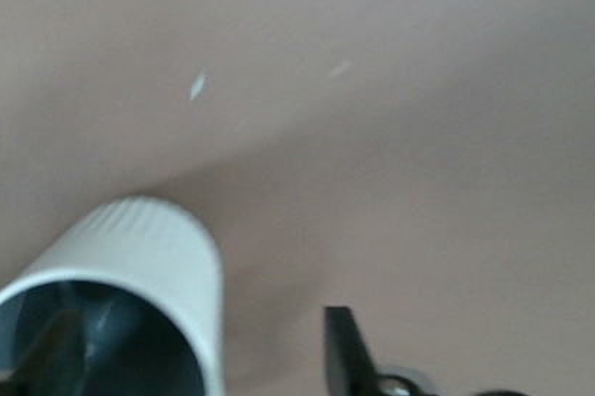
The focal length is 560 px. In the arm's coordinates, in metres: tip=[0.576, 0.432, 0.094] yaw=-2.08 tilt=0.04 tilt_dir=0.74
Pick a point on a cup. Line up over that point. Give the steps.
Cup: pixel (154, 261)
Where the gripper would land: (205, 325)
Error right in the picture ≈ -0.020 m
Error up in the picture ≈ 0.011 m
Picture right, in the arm's axes = (cos(yaw), sin(yaw)) = (cos(-2.08), sin(-2.08)) = (-0.487, -0.873)
Picture up, in the arm's axes = (-sin(yaw), cos(yaw)) = (0.873, -0.487)
Move = error right × picture right + error up × picture up = -0.020 × (-0.487, -0.873) + 0.011 × (0.873, -0.487) = (0.019, 0.012) m
Goal = tip + move = (0.576, 0.432) + (0.019, 0.012) = (0.595, 0.444) m
Distance to move = √(0.019² + 0.012²) = 0.022 m
Lined up to begin with (within 0.02 m)? 0.022 ≥ 0.02, so no
